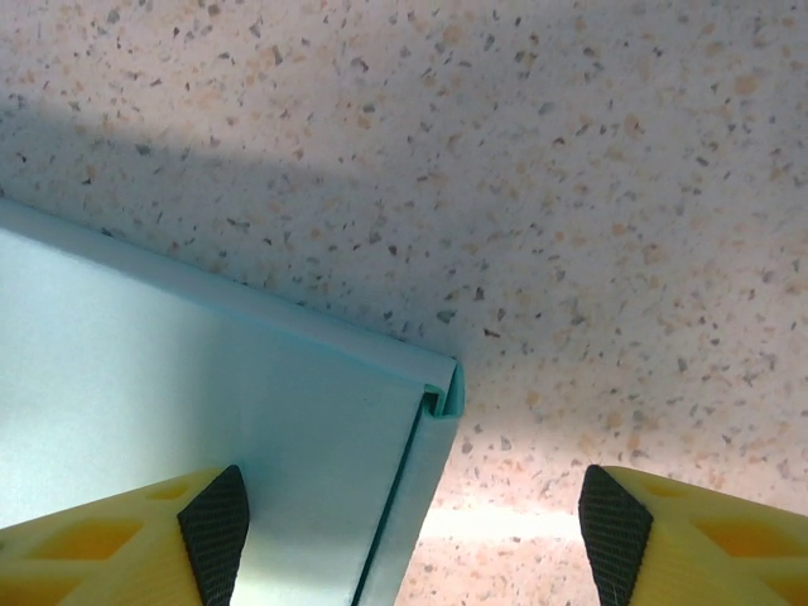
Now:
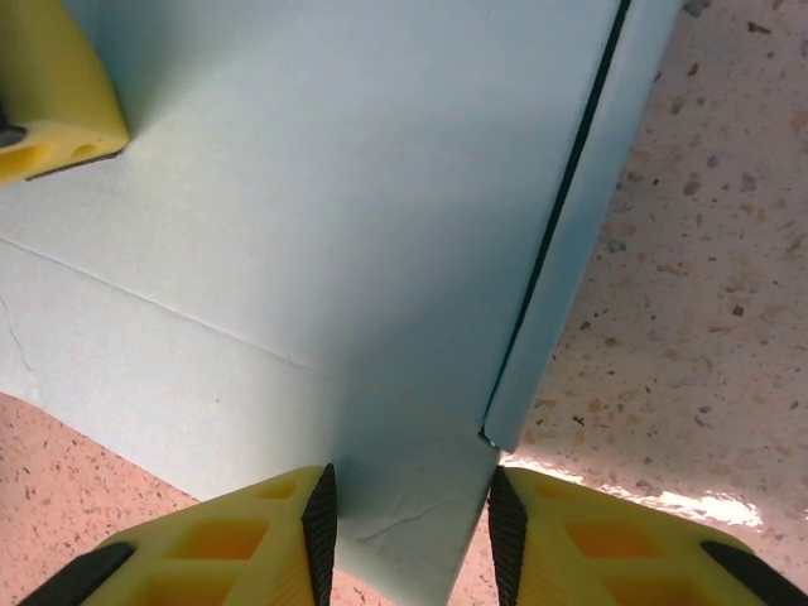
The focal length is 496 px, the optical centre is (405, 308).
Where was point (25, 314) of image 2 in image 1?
out of view
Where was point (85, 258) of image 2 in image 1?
out of view
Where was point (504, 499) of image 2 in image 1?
on the gripper
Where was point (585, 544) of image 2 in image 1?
on the gripper
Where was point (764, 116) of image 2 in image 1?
[507, 396]
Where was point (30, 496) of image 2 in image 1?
out of view
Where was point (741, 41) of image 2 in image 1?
[481, 342]
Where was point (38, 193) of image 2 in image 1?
out of view
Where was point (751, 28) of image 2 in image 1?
[486, 333]
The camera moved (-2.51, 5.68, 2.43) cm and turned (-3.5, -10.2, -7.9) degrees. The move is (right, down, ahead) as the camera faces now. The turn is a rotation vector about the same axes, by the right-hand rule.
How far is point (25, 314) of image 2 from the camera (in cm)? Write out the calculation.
Same point in image 1: out of view, so can't triangulate
Depth ≈ 13.2 cm
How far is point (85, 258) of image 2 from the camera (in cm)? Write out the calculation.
Same point in image 1: out of view, so can't triangulate
Depth ≈ 12.1 cm
